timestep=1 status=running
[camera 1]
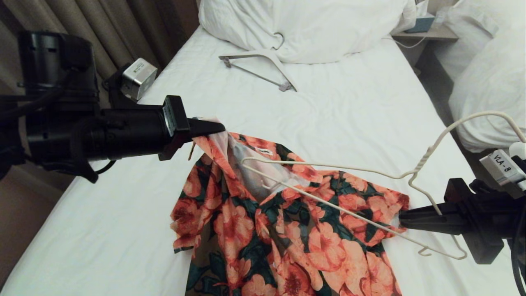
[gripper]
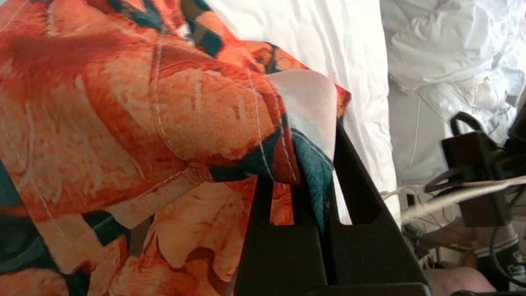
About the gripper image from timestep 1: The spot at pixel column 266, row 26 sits four hundred fifty-seven millimetres from the camera.
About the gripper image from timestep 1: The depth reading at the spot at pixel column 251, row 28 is four hundred thirty-seven millimetres.
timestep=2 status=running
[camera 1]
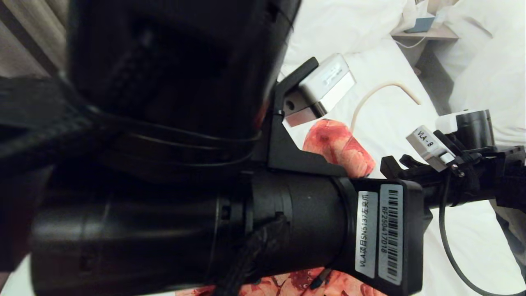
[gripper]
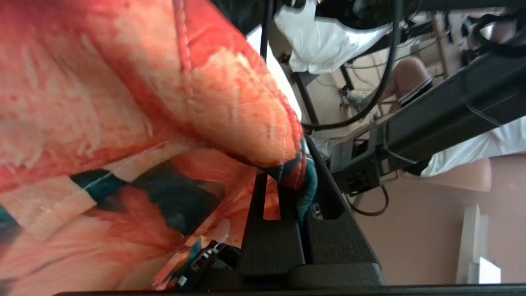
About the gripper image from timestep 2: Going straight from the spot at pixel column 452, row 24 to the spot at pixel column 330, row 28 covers four hundred ninety-one millimetres.
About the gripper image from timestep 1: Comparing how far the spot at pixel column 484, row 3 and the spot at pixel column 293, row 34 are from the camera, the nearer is the spot at pixel column 293, row 34.
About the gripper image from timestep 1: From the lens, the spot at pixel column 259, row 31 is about four hundred forty-eight millimetres away.
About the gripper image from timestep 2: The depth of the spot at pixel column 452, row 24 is one thousand six millimetres.
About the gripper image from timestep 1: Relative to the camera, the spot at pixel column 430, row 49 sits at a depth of one thousand forty-six millimetres.
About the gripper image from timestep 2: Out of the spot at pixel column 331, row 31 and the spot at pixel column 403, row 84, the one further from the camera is the spot at pixel column 403, row 84.
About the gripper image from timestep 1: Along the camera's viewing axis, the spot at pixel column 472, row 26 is nine hundred eighty-five millimetres out.
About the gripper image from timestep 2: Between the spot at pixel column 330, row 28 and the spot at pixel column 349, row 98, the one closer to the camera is the spot at pixel column 330, row 28.
